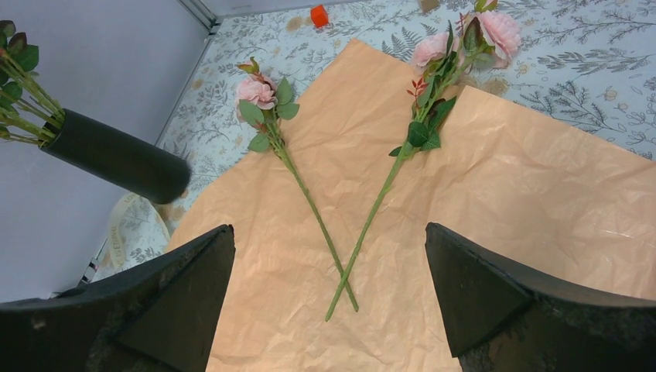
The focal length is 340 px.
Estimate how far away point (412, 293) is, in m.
0.380
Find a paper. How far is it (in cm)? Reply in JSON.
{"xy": [536, 189], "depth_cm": 34.3}
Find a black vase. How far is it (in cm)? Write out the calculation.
Location: (121, 159)
Edges: (105, 180), (126, 133)
Apparent span = sqrt((126 - 105)^2 + (180 - 133)^2) = 51 px
True span ≈ 8.3 cm
Depth = focal length * true span / apparent span = 340 * 8.3 / 51 = 55.3 cm
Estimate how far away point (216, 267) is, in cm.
12.5
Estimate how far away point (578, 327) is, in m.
0.057
